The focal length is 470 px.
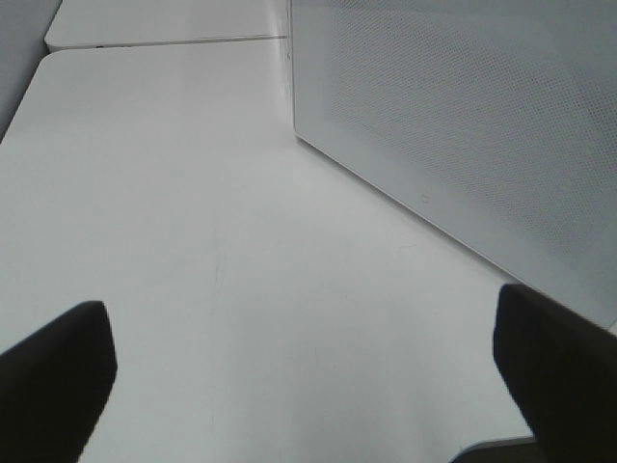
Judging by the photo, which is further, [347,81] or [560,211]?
[347,81]

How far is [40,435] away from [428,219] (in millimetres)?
399

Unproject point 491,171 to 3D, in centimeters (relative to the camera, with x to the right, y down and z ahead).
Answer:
(14.0, -3.0, 36.2)

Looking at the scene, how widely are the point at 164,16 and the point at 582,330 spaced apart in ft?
2.568

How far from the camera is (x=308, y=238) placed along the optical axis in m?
0.451

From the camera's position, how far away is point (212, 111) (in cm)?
58.6

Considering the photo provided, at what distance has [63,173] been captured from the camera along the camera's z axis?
1.718 feet

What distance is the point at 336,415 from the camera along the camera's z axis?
34.4cm

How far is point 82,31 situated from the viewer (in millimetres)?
728

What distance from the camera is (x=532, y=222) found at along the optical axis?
0.359 metres

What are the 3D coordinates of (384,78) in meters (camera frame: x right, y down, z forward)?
(0.064, -0.109, 0.395)

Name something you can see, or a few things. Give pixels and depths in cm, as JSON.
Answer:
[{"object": "table", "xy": [193, 193], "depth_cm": 49.6}]

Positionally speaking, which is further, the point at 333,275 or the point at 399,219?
the point at 399,219

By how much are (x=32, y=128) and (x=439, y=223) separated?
0.485m

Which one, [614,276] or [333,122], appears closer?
[614,276]

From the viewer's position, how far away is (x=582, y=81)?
0.277m

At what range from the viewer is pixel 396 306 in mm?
400

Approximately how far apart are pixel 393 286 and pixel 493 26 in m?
0.217
